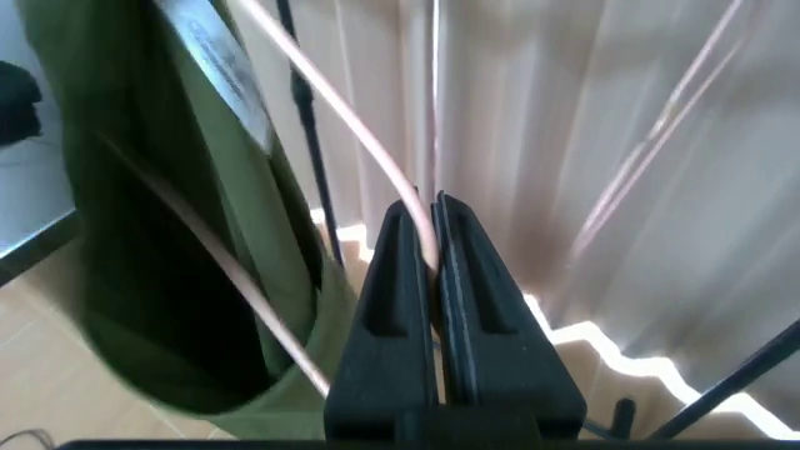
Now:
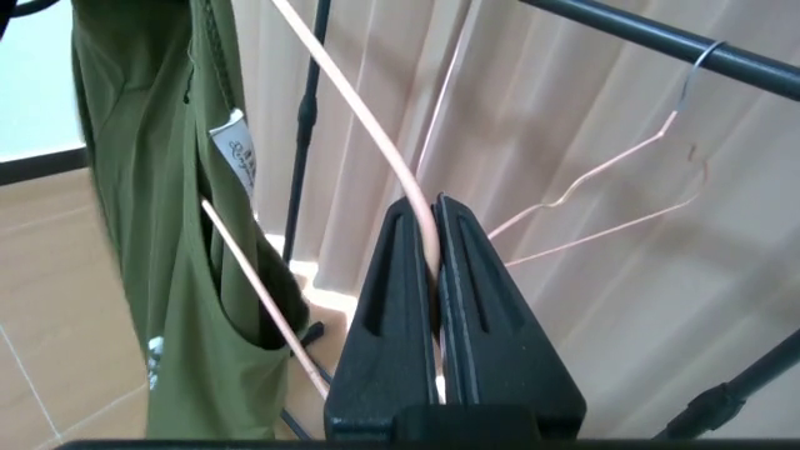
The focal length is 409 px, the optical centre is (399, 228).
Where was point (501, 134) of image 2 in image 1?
[516, 38]
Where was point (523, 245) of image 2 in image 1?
[572, 150]
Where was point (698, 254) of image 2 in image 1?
[788, 98]
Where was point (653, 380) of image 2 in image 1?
[754, 246]
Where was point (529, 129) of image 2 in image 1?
[546, 22]
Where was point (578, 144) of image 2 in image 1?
[609, 19]
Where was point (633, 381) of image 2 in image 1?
[730, 253]
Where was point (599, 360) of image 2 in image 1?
[687, 242]
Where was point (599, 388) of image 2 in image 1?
[693, 268]
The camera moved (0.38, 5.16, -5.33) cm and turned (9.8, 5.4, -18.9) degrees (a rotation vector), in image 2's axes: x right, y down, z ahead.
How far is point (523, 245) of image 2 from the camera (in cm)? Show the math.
In image 1: (572, 150)
Lens distortion: small
With the camera's turn undone = (572, 150) rotated by (-9.8, -5.4, 18.9) degrees = (532, 272)
Parallax in y = 272 - 245 = 27 px
Pixels from centre = 272 - 228 = 44 px
Depth = (focal length × move down - pixels from centre × move ahead) / parallax = (409 × 5.16 - 44 × (-5.33)) / 27 = (2110.44 - (-234.52)) / 27 = 2344.96 / 27 = 86.9 cm
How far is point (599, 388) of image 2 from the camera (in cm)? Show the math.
In image 1: (693, 268)
Lens distortion: small
With the camera's turn undone = (693, 268) rotated by (-9.8, -5.4, 18.9) degrees = (612, 422)
Parallax in y = 422 - 388 = 34 px
Pixels from centre = 422 - 228 = 194 px
Depth = (focal length × move down - pixels from centre × move ahead) / parallax = (409 × 5.16 - 194 × (-5.33)) / 34 = (2110.44 - (-1034.02)) / 34 = 3144.46 / 34 = 92.5 cm
